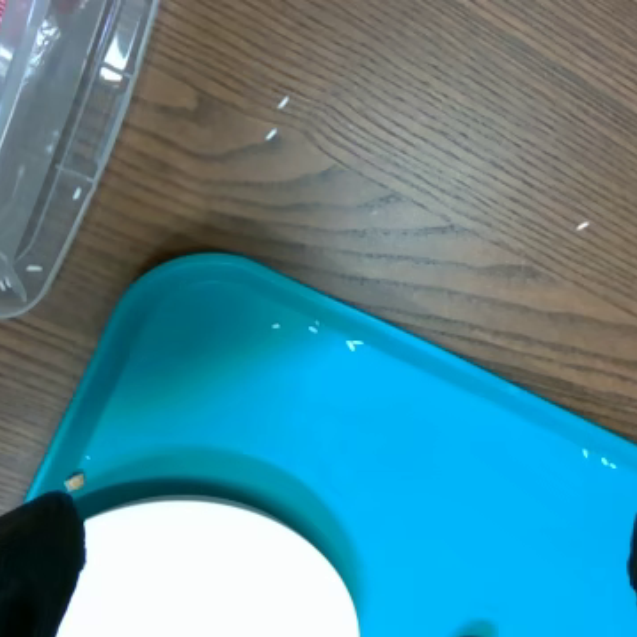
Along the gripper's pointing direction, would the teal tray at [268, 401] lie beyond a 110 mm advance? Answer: yes
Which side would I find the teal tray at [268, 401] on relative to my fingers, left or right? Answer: left
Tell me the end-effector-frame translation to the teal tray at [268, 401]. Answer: left by 45 mm / down by 90 mm / forward by 170 mm
